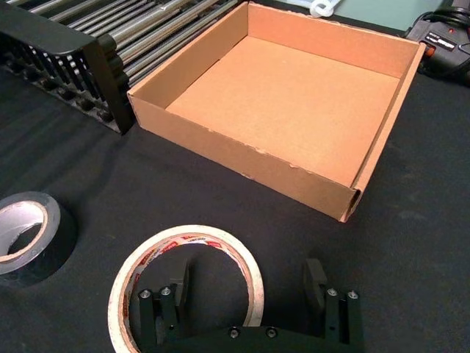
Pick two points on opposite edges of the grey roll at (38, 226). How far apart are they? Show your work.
Actual span ≈ 6.1 cm
Opposite edges: (38, 192), (38, 282)
Apparent span = 282 − 192 = 90 px
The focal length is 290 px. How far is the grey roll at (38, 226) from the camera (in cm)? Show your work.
Depth = focal length × actual span ÷ apparent span = 290 × 6.1 ÷ 90 = 19.7 cm
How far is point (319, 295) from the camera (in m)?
0.154
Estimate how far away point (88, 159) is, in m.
0.253
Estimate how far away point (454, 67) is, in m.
0.284
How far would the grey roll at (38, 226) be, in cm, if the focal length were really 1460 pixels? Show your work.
Depth = focal length × actual span ÷ apparent span = 1460 × 6.1 ÷ 90 = 99.0 cm
